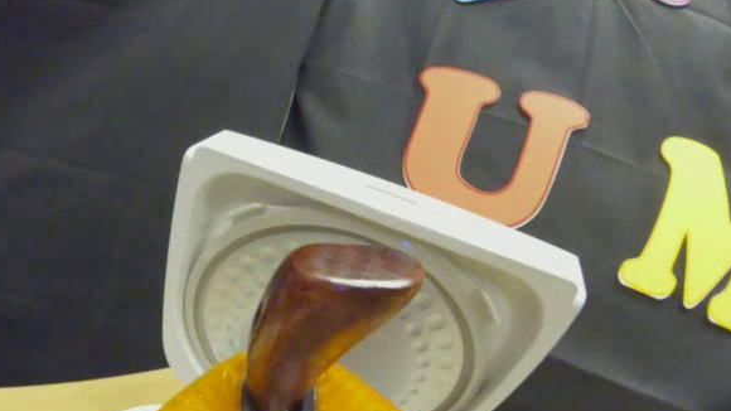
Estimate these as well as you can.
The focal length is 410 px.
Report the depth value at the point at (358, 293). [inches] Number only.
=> 3.0
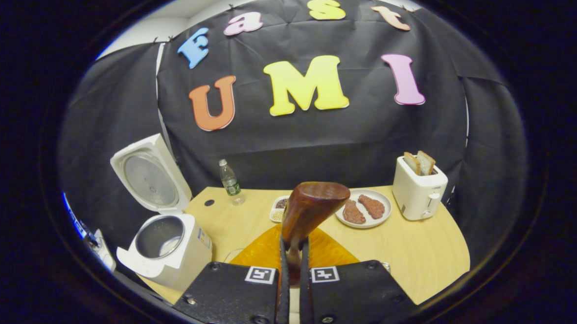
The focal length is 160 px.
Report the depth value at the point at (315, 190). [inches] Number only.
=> 3.0
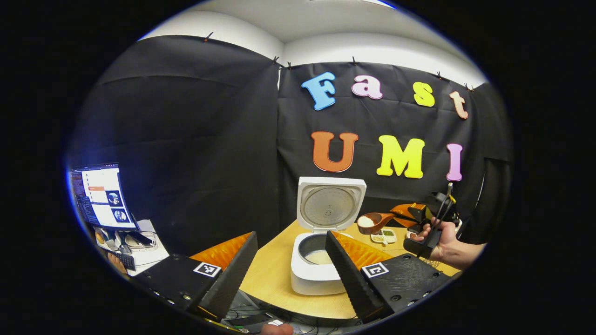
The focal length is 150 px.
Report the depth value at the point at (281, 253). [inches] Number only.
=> 20.1
